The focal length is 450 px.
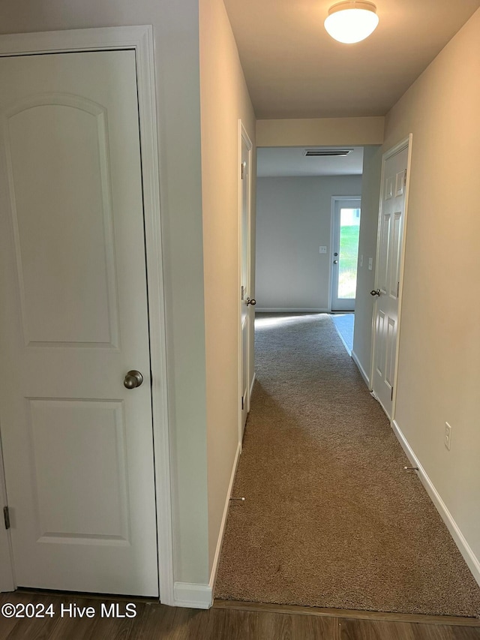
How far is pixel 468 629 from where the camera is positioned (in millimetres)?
1653

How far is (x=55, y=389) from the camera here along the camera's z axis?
1.68 m

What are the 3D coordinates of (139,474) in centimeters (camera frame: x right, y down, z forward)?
(-38, 58, 170)

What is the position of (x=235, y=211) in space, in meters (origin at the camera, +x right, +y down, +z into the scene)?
(-0.03, -0.58, 2.41)

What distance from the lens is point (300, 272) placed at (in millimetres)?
7977

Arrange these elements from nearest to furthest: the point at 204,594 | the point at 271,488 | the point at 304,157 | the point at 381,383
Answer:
the point at 204,594 < the point at 271,488 < the point at 381,383 < the point at 304,157

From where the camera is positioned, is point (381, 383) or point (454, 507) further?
point (381, 383)

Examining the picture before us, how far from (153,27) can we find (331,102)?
2183 mm

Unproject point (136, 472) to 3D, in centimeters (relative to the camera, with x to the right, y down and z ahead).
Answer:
(-39, 58, 170)

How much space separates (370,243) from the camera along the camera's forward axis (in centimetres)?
426

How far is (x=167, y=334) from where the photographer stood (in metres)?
1.59

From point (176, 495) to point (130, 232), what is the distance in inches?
38.7

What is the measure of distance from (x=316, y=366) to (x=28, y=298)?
3.62 meters

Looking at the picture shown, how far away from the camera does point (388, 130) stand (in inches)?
141

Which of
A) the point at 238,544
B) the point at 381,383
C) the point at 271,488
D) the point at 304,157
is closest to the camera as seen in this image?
the point at 238,544

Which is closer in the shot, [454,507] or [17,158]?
[17,158]

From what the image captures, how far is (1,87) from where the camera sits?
4.99ft

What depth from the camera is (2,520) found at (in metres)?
1.79

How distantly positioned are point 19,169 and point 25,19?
18.9 inches

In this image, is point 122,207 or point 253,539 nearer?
point 122,207

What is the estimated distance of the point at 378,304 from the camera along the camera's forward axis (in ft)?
12.7

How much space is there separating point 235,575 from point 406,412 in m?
1.64

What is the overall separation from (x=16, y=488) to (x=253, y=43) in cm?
232
